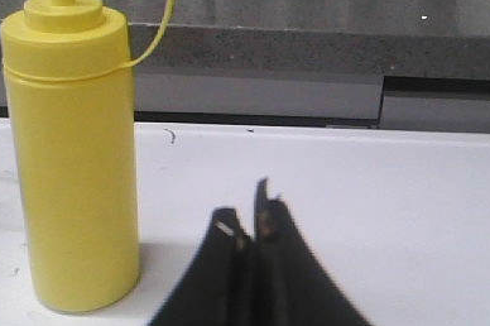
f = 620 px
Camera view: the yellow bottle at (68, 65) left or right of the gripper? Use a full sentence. In this image, the yellow bottle at (68, 65) sits on the gripper's left.
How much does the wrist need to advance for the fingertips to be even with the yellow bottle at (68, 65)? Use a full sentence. Looking down the gripper's axis, the fingertips are behind the yellow bottle at (68, 65) by 17.7 cm.
